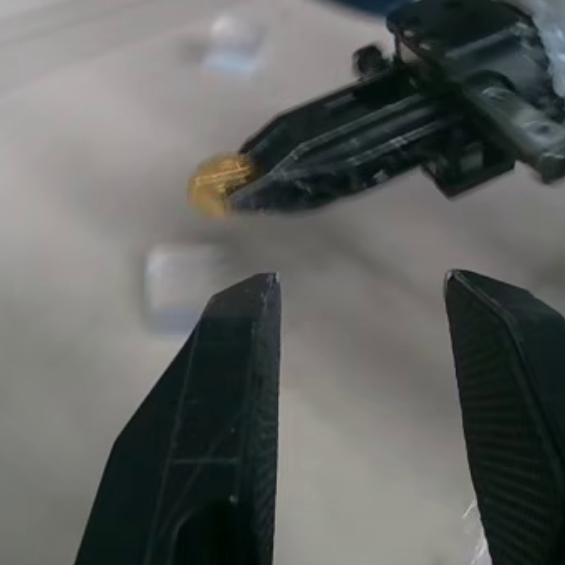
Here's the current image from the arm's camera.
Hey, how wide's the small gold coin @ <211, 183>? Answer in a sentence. The span of the small gold coin @ <211, 183> from edge to edge is 1.3 cm.
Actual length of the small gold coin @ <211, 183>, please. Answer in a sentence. Taking its longest dimension, the small gold coin @ <211, 183> measures about 2.2 cm.
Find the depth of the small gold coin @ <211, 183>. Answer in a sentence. Seen from the camera, the small gold coin @ <211, 183> lies at a depth of 20.4 cm.
